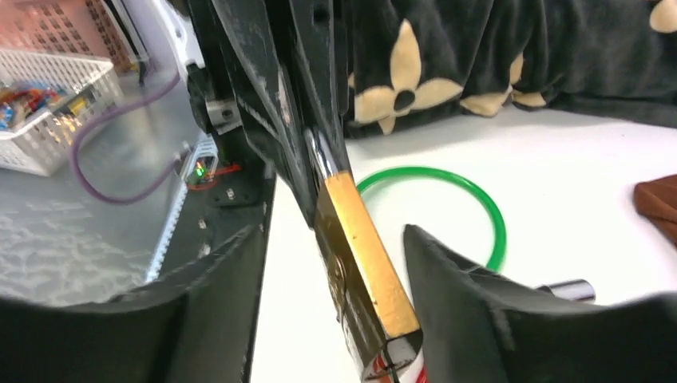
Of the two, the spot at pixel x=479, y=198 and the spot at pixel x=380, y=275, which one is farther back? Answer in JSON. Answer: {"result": "spot at pixel x=479, y=198"}
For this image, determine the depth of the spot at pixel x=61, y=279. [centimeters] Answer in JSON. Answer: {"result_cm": 39.3}
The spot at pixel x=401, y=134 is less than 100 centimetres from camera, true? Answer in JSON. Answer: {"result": true}
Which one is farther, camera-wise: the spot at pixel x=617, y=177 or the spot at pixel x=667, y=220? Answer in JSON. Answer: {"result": "spot at pixel x=617, y=177"}
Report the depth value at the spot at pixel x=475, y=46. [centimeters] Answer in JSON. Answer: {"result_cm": 43.7}
